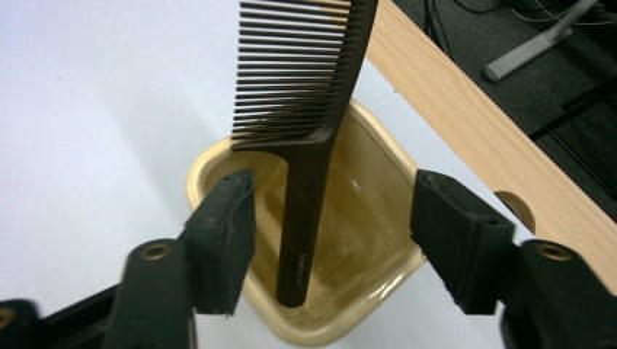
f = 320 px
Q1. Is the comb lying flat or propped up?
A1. The comb is propped up, with its handle end down and its teeth at the top.

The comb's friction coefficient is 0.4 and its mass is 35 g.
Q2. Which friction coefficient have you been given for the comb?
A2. The comb's friction coefficient is 0.4.

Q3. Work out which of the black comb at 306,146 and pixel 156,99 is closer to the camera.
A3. Looks like the black comb at 306,146.

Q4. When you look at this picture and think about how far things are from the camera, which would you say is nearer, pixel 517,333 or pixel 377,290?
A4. Pixel 517,333 is closer.

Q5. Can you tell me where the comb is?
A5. The comb is in the beige container, with its toothed end sticking out.

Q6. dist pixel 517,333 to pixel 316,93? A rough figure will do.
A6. It comes to 10cm.

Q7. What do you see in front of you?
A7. I see a dark comb in a beige container on a white surface, between two black gripper fingers, with a wooden table edge and a dark floor beyond.

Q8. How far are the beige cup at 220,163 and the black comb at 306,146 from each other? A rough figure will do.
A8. About 3cm, straight-line.

